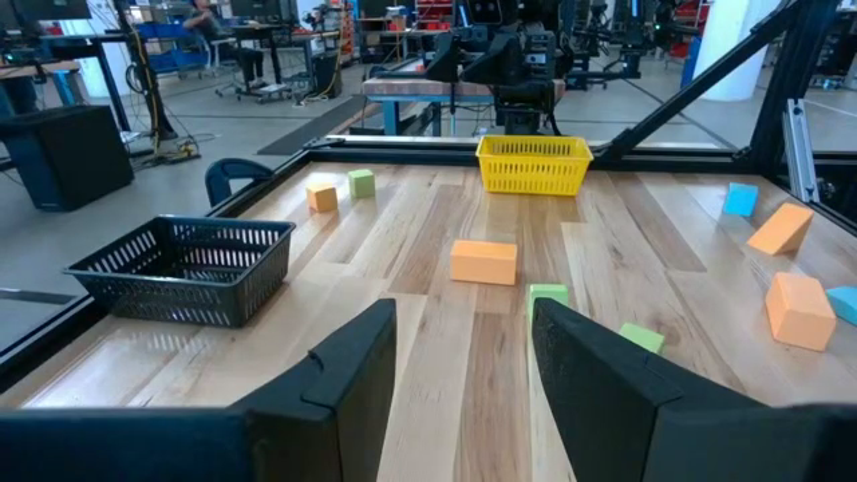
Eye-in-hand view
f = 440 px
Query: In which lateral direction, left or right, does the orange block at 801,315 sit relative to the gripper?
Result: Right.
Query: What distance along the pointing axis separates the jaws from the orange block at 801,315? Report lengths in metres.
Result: 0.185 m.
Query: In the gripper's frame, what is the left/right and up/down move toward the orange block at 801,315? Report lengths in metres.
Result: Right: 0.263 m and down: 0.102 m.
